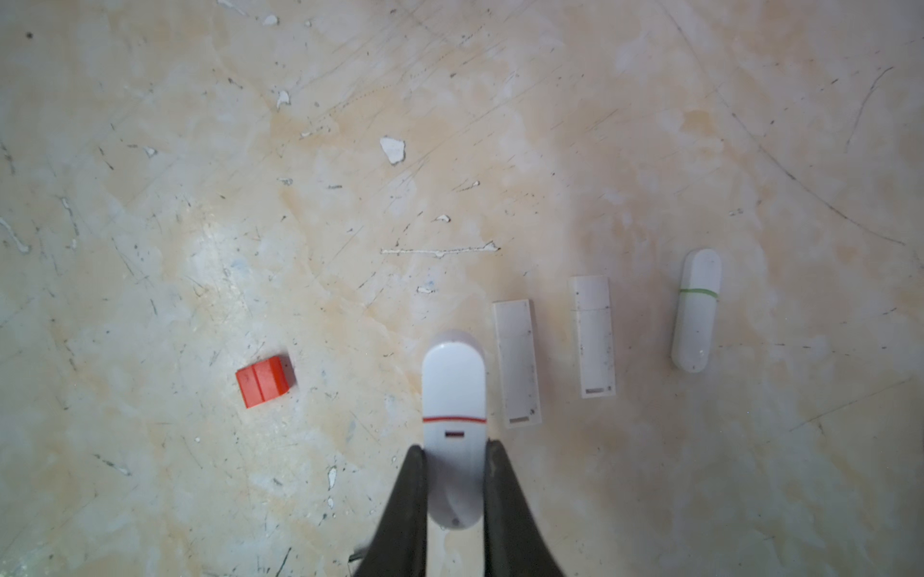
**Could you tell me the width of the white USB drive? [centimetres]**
1.8 centimeters

